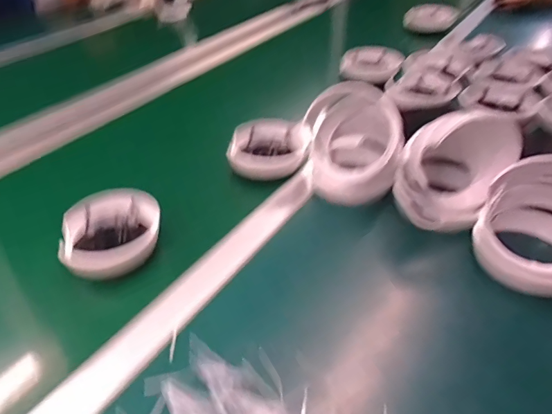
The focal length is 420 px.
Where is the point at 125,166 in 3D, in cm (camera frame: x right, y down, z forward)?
(-25.9, -7.0, 70.8)

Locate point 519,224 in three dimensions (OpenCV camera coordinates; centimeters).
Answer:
(29.8, 2.2, 55.2)

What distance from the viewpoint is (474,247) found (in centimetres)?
49.7

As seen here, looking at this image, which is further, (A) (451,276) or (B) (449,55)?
(B) (449,55)

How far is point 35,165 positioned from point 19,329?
35.1cm

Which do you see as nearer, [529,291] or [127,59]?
[529,291]

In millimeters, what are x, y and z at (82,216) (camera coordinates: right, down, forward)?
(-241, 12, 511)

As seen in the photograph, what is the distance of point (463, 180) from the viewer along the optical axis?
0.578 m

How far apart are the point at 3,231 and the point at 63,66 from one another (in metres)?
1.611

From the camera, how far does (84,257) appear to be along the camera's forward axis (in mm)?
481

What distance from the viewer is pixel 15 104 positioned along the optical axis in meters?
1.972

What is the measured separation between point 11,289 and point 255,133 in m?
0.557

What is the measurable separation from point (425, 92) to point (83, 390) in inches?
28.46

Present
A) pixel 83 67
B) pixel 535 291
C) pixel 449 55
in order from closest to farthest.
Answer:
1. pixel 535 291
2. pixel 449 55
3. pixel 83 67

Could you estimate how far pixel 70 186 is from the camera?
27.34 inches

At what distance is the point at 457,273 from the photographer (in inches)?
19.74

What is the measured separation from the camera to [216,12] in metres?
1.866

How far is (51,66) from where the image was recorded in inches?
77.34

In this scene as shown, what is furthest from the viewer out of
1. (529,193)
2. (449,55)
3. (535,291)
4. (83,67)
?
(83,67)

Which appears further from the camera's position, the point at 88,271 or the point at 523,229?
the point at 523,229

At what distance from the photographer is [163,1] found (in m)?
1.374

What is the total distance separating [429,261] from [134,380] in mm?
349

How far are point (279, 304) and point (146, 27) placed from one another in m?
1.845
